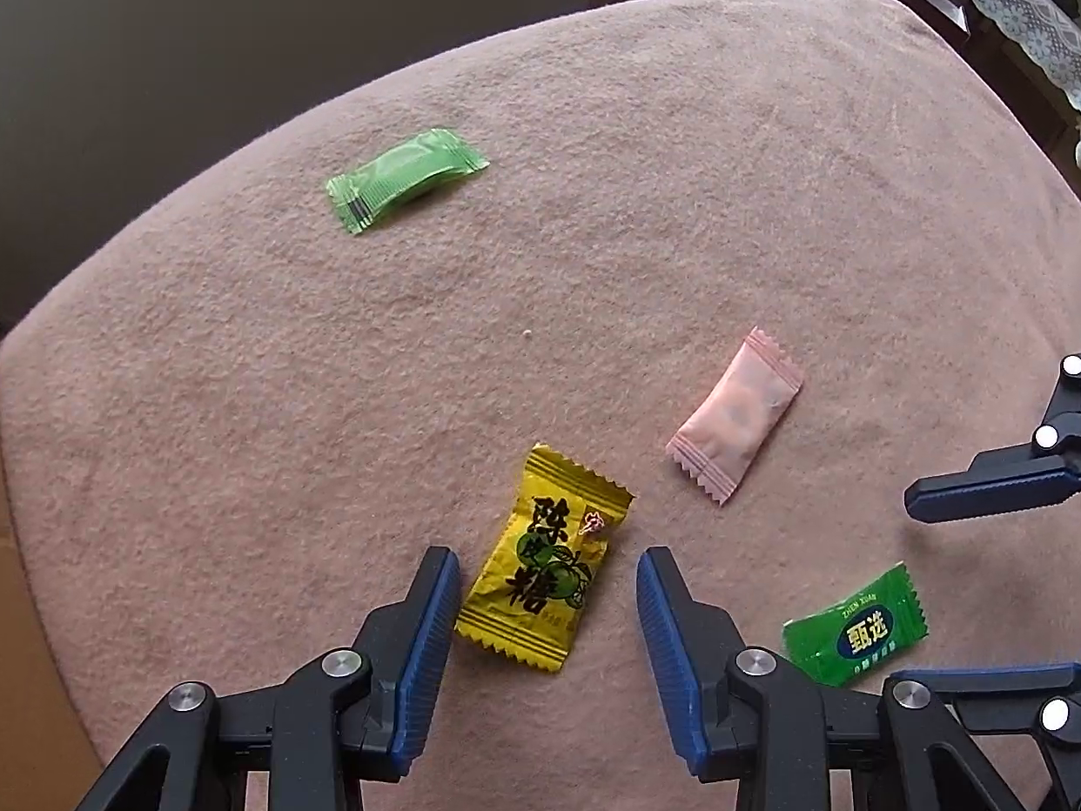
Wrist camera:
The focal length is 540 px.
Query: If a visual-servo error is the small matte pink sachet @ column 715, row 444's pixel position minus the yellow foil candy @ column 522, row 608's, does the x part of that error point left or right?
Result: Right.
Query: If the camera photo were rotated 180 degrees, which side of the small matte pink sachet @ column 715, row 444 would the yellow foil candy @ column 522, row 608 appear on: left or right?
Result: Right.
